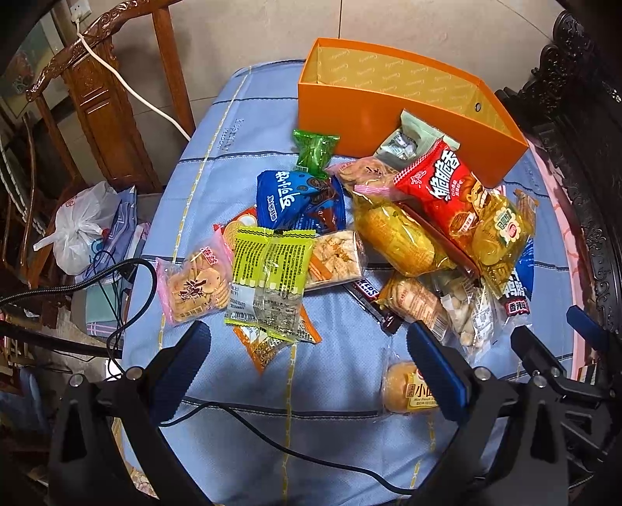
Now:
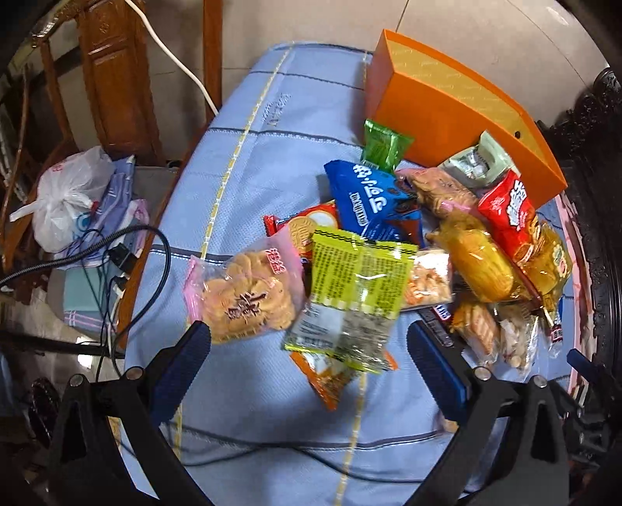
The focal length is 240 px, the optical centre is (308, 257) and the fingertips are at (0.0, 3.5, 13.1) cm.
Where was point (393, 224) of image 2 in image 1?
[313, 215]
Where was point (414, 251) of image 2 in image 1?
[312, 235]
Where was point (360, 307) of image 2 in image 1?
[266, 284]
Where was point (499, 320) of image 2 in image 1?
[441, 296]
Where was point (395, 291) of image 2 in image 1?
[296, 270]
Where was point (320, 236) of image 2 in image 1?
[241, 234]
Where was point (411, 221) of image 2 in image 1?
[326, 210]
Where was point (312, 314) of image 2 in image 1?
[233, 292]
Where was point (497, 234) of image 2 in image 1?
[426, 208]
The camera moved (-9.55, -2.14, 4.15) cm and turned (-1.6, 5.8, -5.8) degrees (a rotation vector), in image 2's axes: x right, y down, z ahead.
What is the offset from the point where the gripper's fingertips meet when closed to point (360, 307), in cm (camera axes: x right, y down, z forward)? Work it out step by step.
Same point in image 1: (266, 284)
Lens distortion: small
Without the rotation = (266, 284) rotated by (1.6, -5.8, 5.8) degrees = (238, 272)
Parallax in x = 238 - 360 = -122 px
Pixels from centre = 238 - 308 = -70 px
Depth = (focal length * move right - pixels from centre * move ahead) / parallax = (240 * (-9.55) - (-70) * 4.15) / (-122) = (-2292 - (-290.5)) / (-122) = -2001.5 / (-122) = 16.4 cm
Right of the camera: about 3.7 cm
Down from the camera: about 3.5 cm
From the fingertips = (right, down, depth) - fingertips = (3.7, 3.5, 16.4) - (0.0, 3.5, 13.1) = (3.7, 0.0, 3.3) cm
Between the fingers? no
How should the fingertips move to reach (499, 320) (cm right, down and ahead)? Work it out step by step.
Same point in image 1: (441, 296)
Lens distortion: too large to triangulate
Depth by eye: about 19.0 cm
Right of the camera: about 20.6 cm
Down from the camera: about 6.8 cm
From the fingertips = (right, down, depth) - fingertips = (20.6, 6.8, 19.0) - (0.0, 3.5, 13.1) = (20.6, 3.3, 5.9) cm
Between the fingers? no
